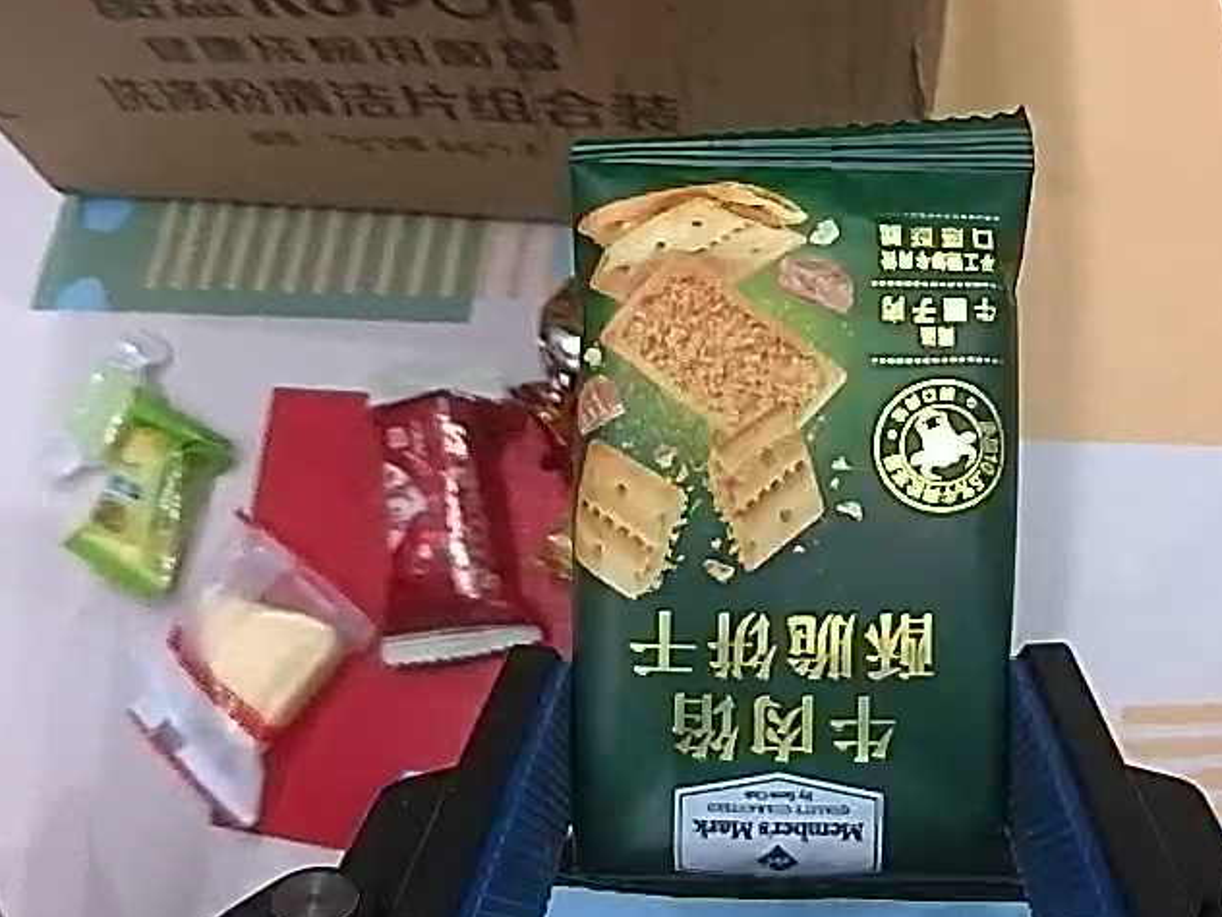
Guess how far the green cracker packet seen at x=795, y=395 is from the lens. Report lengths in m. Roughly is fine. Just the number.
0.12
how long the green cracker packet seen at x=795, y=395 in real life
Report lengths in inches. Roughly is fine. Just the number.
3
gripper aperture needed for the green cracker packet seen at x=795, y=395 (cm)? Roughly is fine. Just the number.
5
